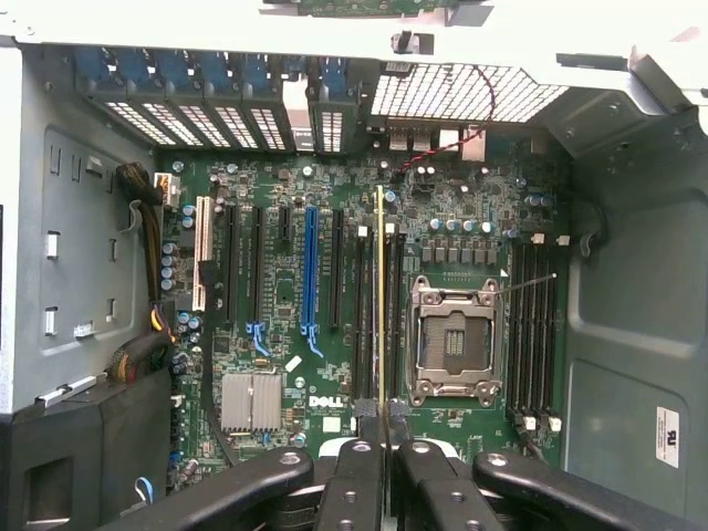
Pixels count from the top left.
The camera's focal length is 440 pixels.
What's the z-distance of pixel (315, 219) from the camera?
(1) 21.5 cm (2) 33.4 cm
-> 2
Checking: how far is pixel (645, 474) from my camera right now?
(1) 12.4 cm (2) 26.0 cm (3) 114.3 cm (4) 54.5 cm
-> 2
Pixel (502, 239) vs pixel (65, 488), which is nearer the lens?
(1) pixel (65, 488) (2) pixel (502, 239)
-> 1
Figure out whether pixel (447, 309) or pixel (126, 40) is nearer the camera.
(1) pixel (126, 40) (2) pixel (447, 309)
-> 1
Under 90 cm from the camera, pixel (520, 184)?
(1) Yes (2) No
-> 1
